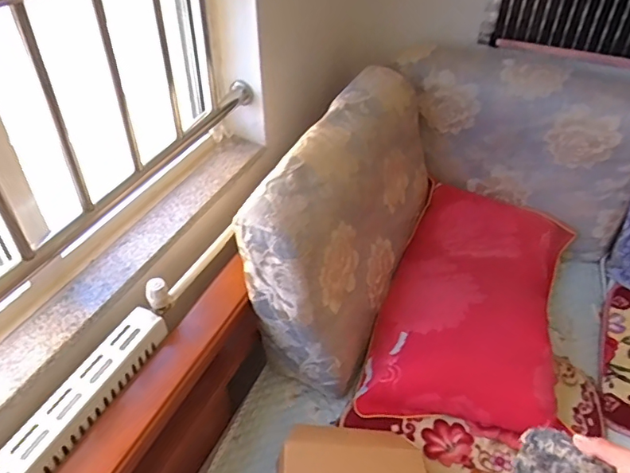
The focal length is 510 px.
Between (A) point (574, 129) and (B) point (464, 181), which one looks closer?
(A) point (574, 129)

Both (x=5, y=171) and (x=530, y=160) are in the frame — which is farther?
(x=530, y=160)

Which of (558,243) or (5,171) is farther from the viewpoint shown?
(558,243)

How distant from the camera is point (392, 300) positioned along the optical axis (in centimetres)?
123.7

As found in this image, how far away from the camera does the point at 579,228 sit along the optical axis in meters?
1.446

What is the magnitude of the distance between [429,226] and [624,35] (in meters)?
0.811

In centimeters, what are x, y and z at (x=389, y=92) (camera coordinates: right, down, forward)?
(18.8, -36.3, 128.0)

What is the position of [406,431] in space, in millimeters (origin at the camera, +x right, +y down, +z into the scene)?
(195, 414, 1075)

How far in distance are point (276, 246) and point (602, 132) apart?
97.3cm

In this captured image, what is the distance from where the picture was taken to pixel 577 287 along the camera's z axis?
1.491 m

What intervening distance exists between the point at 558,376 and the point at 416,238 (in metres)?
0.491

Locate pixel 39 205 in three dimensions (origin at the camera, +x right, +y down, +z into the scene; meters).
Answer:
(-0.461, -0.051, 0.849)

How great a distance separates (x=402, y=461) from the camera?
0.936 metres

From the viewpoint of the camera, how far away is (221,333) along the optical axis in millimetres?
989

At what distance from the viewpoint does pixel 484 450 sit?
3.436 feet

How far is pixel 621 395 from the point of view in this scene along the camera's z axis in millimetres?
1193

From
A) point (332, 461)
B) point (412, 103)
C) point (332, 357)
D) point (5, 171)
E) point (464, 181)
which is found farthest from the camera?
point (464, 181)

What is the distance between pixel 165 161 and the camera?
1.027 meters

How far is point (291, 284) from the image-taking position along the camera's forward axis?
35.83 inches

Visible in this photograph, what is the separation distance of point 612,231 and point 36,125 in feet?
4.705

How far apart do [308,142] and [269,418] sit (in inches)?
23.26

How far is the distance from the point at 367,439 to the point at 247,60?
0.861m

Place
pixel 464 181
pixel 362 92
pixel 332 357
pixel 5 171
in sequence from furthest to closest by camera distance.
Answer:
1. pixel 464 181
2. pixel 362 92
3. pixel 332 357
4. pixel 5 171
